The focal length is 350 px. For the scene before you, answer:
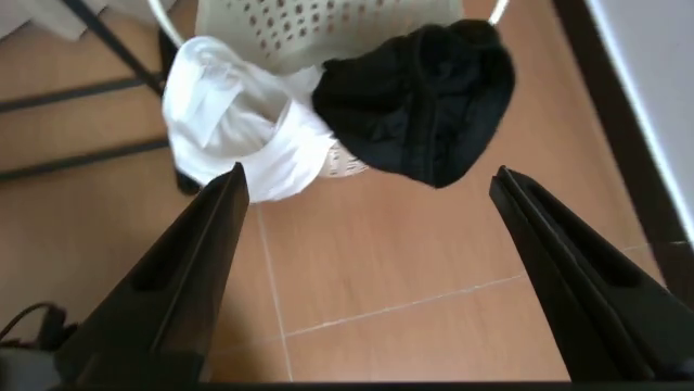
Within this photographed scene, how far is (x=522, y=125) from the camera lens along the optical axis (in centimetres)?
84.2

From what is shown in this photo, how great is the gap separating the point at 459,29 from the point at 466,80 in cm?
5.9

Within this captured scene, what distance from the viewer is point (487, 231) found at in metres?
0.780

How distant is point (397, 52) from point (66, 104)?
807 millimetres

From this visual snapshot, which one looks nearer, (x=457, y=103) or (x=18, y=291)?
(x=457, y=103)

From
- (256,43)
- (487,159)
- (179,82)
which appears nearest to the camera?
(179,82)

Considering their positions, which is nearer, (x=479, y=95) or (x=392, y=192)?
(x=479, y=95)

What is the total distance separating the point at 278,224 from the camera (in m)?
0.763

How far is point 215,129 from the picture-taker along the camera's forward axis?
1.513 ft

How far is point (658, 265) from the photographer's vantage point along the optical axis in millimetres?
772

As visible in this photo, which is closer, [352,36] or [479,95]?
[479,95]

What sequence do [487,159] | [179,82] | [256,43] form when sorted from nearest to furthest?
[179,82]
[256,43]
[487,159]

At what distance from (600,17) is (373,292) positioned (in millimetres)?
810

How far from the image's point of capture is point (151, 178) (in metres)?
0.774

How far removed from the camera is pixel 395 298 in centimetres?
73.9

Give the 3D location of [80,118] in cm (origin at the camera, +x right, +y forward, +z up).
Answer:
(-60.3, 79.7, 17.7)

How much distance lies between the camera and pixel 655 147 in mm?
747

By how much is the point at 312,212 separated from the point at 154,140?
394 millimetres

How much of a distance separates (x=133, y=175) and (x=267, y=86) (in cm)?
47.7

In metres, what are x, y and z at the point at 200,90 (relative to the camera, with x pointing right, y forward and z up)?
(-0.181, 0.438, 0.132)

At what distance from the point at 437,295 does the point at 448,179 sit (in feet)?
1.137

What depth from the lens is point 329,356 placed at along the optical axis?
0.708 m

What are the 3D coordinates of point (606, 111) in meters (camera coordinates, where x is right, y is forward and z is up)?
(0.628, 0.838, 0.204)
